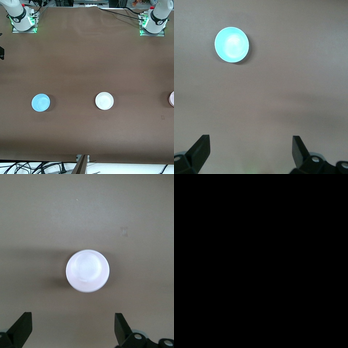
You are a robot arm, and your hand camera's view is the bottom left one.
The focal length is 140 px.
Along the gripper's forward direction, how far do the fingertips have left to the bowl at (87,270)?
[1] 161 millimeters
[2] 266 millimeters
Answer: [2]
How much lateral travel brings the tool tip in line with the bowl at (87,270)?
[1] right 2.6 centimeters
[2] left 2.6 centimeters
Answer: [1]
